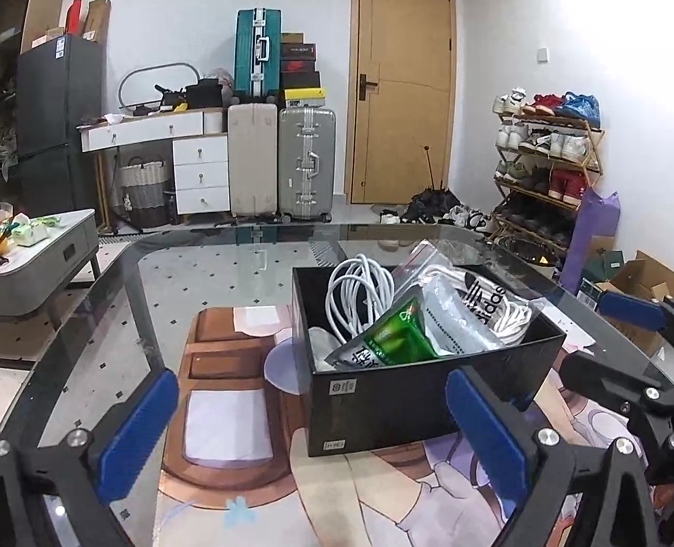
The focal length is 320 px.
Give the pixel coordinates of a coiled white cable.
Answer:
(355, 297)

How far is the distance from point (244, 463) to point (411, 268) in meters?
0.19

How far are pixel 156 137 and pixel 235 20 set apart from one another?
108.0cm

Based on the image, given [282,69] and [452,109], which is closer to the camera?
[282,69]

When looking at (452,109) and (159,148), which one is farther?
(452,109)

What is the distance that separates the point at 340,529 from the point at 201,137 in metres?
1.99

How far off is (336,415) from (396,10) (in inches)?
111.87

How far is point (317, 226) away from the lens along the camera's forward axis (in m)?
0.60

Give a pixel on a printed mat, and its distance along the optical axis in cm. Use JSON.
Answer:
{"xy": [232, 497], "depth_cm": 14.1}

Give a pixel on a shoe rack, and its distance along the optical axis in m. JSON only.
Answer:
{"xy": [545, 164], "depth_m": 1.473}

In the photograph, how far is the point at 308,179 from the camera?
190.8 cm

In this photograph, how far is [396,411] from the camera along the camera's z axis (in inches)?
6.51

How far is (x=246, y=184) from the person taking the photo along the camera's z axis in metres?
1.87

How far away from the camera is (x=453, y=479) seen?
0.16m

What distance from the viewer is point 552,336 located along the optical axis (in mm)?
189

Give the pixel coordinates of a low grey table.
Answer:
(19,263)

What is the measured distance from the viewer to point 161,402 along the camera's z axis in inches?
3.33

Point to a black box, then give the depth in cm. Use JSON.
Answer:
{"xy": [399, 406], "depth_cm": 16.4}

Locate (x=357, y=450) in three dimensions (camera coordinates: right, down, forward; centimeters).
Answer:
(1.5, 11.0, 17.9)

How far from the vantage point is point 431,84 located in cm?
226.1

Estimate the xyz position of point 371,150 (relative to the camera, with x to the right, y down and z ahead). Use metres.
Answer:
(0.289, -0.978, 2.423)

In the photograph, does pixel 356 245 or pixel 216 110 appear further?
pixel 216 110

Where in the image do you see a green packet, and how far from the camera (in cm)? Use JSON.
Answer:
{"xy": [394, 338], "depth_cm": 17.9}
